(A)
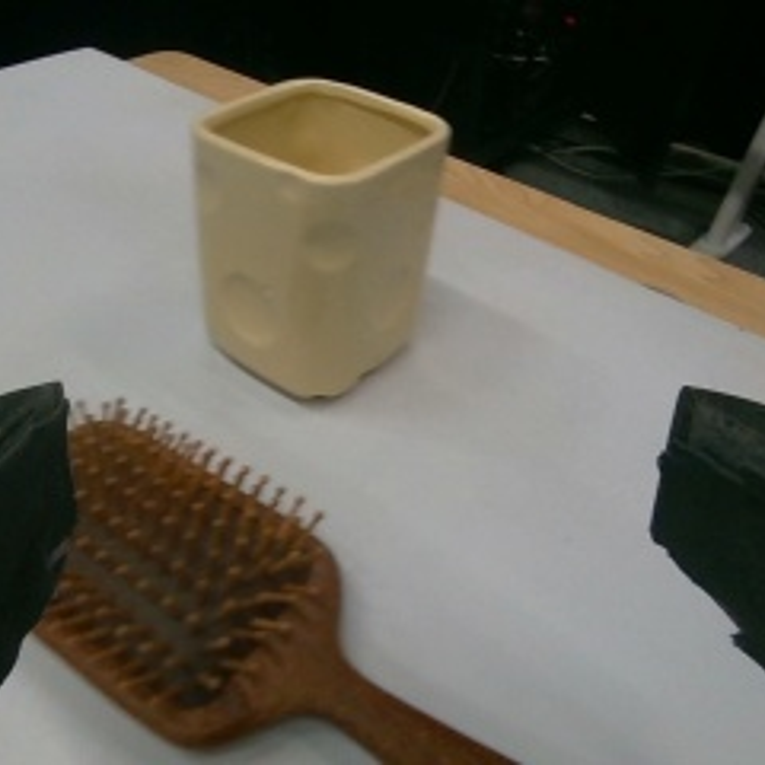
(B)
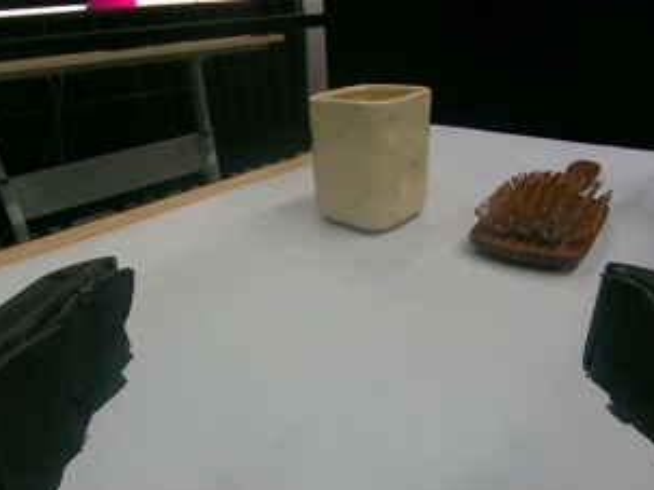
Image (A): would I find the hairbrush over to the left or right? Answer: left
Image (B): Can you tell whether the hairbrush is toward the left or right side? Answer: right
